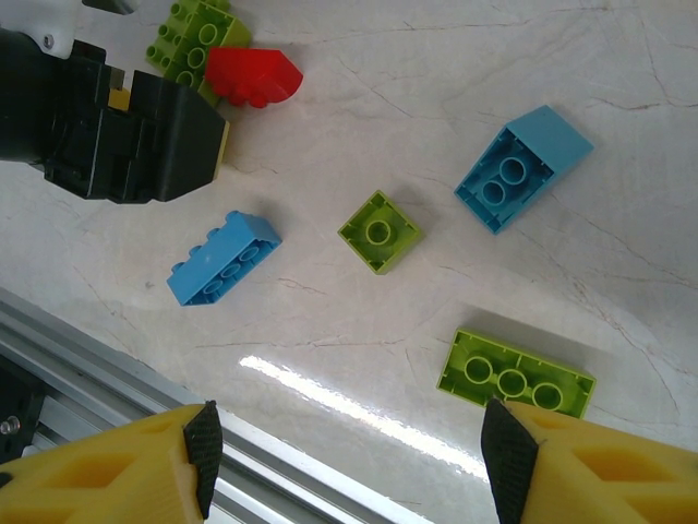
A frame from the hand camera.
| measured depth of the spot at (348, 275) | 9.8 inches |
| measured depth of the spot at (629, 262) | 8.0 inches |
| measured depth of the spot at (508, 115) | 8.8 inches |
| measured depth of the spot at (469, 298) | 8.9 inches |
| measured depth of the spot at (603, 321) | 8.1 inches |
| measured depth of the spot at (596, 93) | 8.3 inches |
